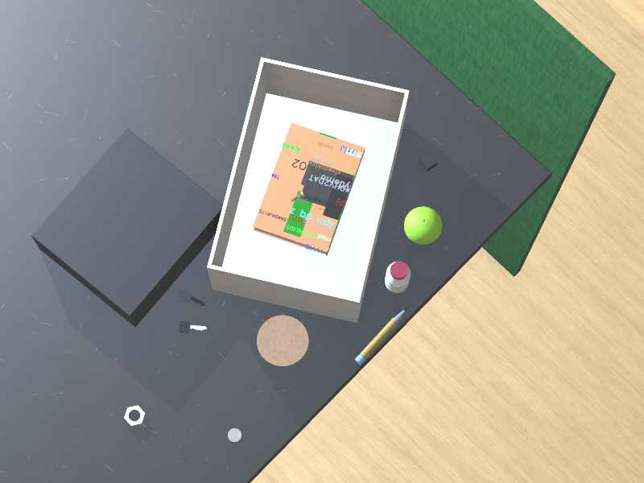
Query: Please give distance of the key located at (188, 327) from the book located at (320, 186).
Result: I get 0.34 metres.
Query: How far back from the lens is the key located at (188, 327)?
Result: 3.12 metres or so.
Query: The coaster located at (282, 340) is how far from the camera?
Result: 3.11 metres from the camera.
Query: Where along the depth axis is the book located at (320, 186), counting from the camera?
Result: Maybe 3.15 metres.
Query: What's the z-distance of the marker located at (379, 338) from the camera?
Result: Close to 3.11 metres.
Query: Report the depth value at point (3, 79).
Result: It's 3.23 metres away.
